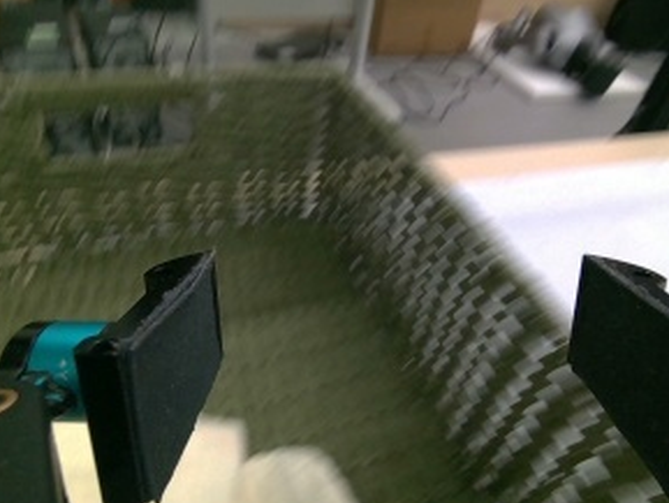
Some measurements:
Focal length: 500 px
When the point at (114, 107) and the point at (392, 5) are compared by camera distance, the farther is the point at (392, 5).
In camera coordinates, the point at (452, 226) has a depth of 229 millimetres.
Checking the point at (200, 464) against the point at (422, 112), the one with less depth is the point at (200, 464).
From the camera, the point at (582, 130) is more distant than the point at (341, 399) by 1819 millimetres.
